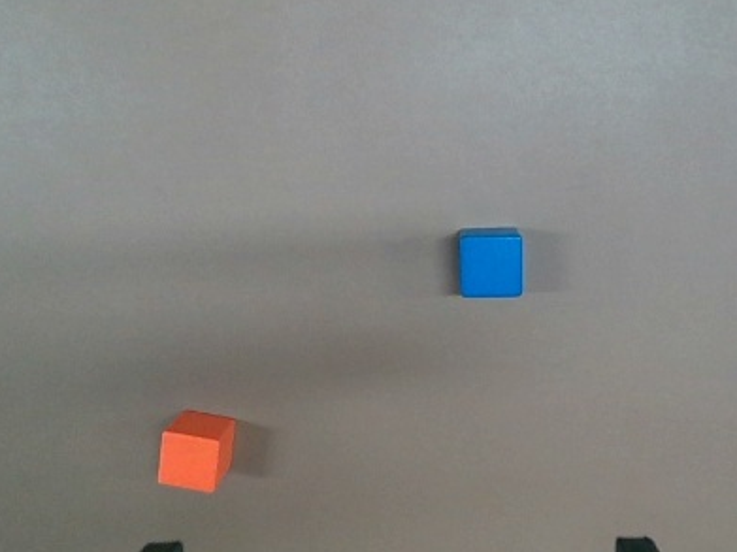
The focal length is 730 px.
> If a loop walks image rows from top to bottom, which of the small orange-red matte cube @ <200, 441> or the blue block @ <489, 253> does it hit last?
The small orange-red matte cube
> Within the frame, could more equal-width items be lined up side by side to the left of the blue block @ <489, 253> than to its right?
Yes
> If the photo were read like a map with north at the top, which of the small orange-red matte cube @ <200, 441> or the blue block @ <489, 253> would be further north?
The blue block
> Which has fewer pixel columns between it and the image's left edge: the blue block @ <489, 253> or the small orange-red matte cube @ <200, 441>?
The small orange-red matte cube
